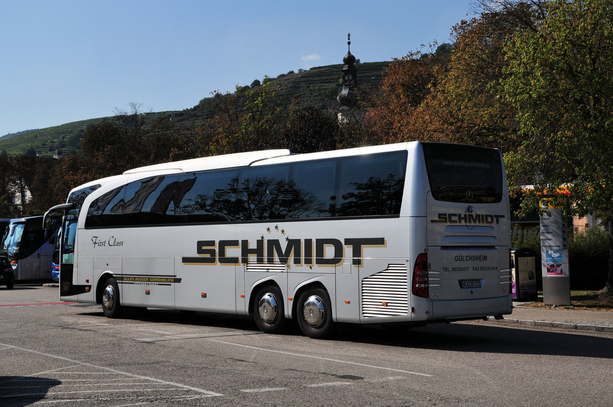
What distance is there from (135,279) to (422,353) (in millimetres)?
8050

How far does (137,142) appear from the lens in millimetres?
58562

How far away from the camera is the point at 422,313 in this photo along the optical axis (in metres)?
10.8

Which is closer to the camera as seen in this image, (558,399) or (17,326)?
(558,399)

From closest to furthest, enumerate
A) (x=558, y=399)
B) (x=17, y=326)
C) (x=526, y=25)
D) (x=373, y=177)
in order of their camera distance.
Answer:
1. (x=558, y=399)
2. (x=373, y=177)
3. (x=17, y=326)
4. (x=526, y=25)

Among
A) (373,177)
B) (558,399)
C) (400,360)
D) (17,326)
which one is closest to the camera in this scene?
(558,399)

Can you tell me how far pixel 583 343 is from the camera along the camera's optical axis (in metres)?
11.9

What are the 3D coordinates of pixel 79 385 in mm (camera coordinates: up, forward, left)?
(-2087, 7848, 2600)

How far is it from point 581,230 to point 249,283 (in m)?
18.0

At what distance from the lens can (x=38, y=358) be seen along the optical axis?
9883 mm

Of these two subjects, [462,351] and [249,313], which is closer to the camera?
[462,351]

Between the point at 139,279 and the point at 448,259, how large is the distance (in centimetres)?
793

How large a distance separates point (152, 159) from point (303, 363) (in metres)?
52.7

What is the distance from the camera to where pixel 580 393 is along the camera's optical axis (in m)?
7.34

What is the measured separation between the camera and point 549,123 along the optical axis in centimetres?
1827

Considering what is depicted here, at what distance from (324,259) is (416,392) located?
16.3ft

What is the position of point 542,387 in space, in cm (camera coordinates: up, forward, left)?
(-208, 772, -266)

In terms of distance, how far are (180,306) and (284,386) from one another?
7.63 metres

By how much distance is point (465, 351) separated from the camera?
35.5 feet

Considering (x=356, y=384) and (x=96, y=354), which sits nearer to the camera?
(x=356, y=384)

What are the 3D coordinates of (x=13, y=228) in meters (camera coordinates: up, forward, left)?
(-1.32, 36.94, 15.82)

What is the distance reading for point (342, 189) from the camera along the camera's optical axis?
1190 cm

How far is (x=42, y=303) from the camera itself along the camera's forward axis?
21391 millimetres
